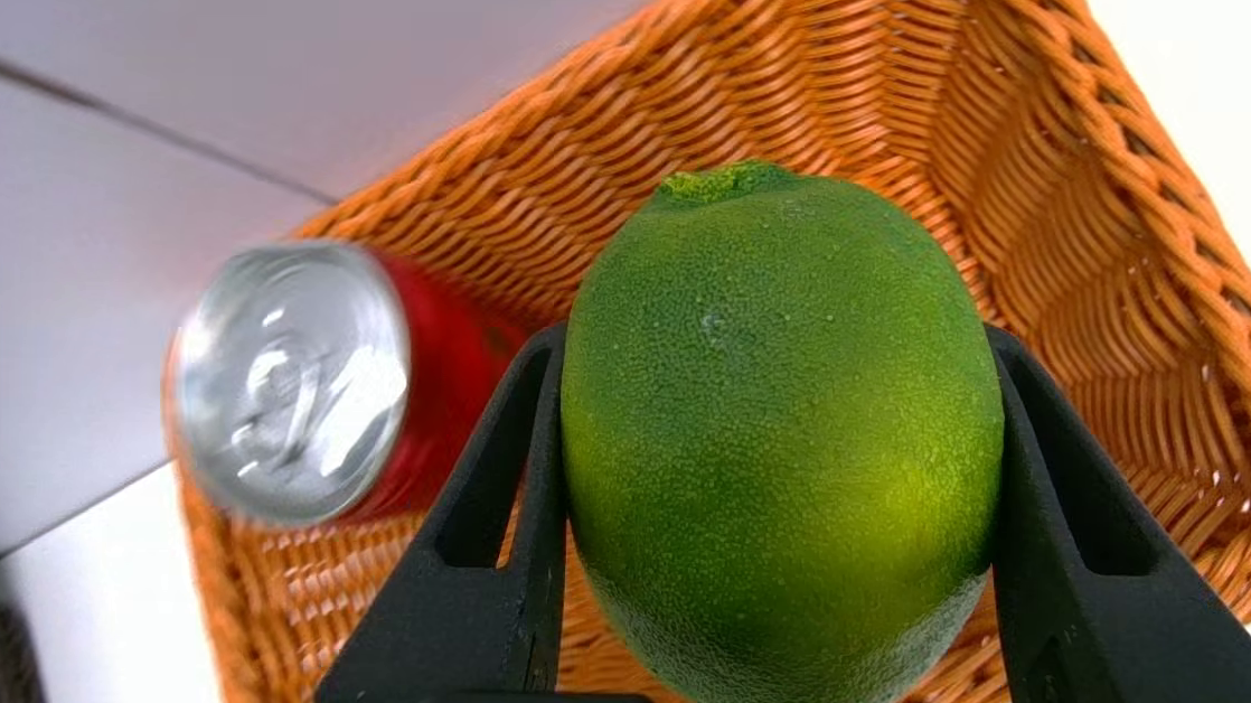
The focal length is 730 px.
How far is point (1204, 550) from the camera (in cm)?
15.0
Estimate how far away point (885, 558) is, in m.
0.09
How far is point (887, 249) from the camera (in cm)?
9.4
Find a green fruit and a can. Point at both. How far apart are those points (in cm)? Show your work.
Green fruit: at (783, 420), depth ≈ 8.3 cm
Can: at (341, 358), depth ≈ 12.7 cm
Offset across the image ≈ 7.3 cm
Depth offset = 12.7 − 8.3 = 4.4 cm
Total distance = √(offset across the image² + depth offset²) = √(7.3² + 4.4²) = 8.5 cm
